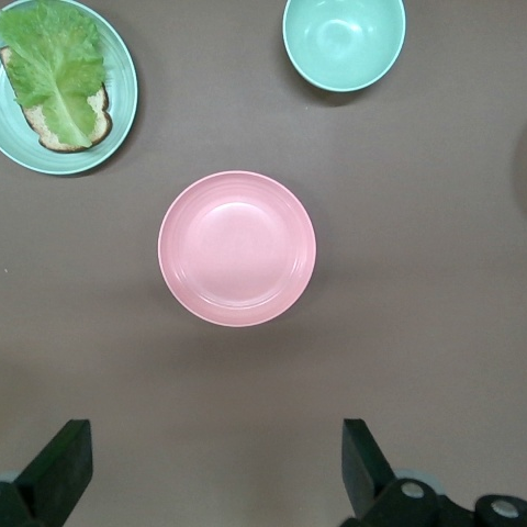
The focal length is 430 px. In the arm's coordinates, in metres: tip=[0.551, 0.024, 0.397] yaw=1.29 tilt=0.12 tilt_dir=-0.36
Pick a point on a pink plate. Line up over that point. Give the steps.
Pink plate: at (237, 235)
Going straight down, the gripper lands at: (239, 251)
Gap right in the picture ~ -0.002 m
Gap up in the picture ~ 0.022 m
Picture right, in the arm's axes = (cos(yaw), sin(yaw)) = (cos(1.29), sin(1.29)) = (0.277, 0.961)
Picture up, in the arm's axes = (-sin(yaw), cos(yaw)) = (-0.961, 0.277)
Move = gap right * picture right + gap up * picture up = -0.002 * (0.277, 0.961) + 0.022 * (-0.961, 0.277) = (-0.022, 0.004) m
New position = tip + move = (0.551, 0.024) + (-0.022, 0.004) = (0.529, 0.028) m
Length of the move = sqrt((-0.022)**2 + 0.004**2) = 0.022 m
Lined up before the move (within 0.02 m)? 0.022 >= 0.02, so no
